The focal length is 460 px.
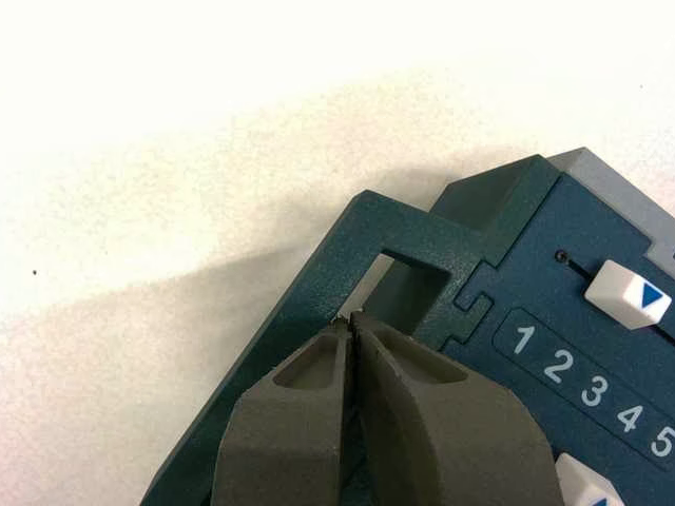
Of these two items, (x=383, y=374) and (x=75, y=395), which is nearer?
(x=383, y=374)

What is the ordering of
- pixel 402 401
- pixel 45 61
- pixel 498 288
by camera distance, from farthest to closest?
pixel 45 61, pixel 498 288, pixel 402 401

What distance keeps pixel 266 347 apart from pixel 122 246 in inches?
4.31

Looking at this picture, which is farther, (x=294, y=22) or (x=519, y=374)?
(x=294, y=22)

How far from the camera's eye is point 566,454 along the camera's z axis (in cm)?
14.1

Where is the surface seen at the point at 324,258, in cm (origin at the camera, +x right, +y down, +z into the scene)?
(-0.4, 0.2, 13.5)

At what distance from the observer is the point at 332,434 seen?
72mm

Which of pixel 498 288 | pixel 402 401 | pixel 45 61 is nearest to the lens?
pixel 402 401

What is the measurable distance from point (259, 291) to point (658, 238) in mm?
155

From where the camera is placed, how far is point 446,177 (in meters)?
0.23

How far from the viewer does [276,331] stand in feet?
0.44

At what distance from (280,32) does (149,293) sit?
0.449 feet

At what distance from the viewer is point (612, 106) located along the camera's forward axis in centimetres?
23.7

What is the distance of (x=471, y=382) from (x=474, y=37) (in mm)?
194

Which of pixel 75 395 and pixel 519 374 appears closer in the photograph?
pixel 519 374

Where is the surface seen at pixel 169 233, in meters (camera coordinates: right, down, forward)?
(-0.078, -0.009, 0.208)

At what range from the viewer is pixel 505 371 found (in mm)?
142

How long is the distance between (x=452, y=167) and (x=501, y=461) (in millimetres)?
175

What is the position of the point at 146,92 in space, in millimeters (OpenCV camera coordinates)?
(-88, -74, 206)

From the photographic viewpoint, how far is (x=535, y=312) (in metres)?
0.14

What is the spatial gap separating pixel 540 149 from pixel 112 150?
0.21 meters

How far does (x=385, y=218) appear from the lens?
0.14 m

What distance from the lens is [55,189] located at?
0.660 ft
